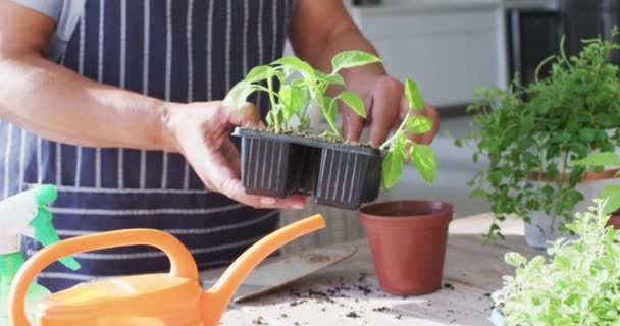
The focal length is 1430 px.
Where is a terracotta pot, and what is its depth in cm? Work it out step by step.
Position in the image: (408, 243)
Edges: (403, 201), (413, 293)
Span in the image = √((413 - 403)² + (293 - 201)²) = 93 px
Real span ≈ 9.7 cm
Depth = focal length × real span / span in the image = 1430 × 9.7 / 93 = 149.2 cm
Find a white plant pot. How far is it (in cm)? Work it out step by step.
Position in the image: (545, 221)
Edges: (527, 242), (616, 178)
Span in the image = √((616 - 527)² + (242 - 178)²) = 110 px
Real span ≈ 12.6 cm
Depth = focal length × real span / span in the image = 1430 × 12.6 / 110 = 163.8 cm
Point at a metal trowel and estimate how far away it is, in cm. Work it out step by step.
Position in the image: (281, 271)
Edges: (204, 287), (355, 249)
Span in the image = √((355 - 204)² + (287 - 249)²) = 156 px
Real span ≈ 17.2 cm
Depth = focal length × real span / span in the image = 1430 × 17.2 / 156 = 157.7 cm
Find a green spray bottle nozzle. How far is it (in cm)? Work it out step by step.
Position in the image: (49, 234)
Edges: (37, 214), (73, 270)
Span in the image = √((73 - 37)² + (270 - 214)²) = 67 px
Real span ≈ 5.9 cm
Depth = focal length × real span / span in the image = 1430 × 5.9 / 67 = 125.9 cm
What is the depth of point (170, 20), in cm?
170.0
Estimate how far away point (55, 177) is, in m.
1.704
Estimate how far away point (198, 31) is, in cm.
172.0
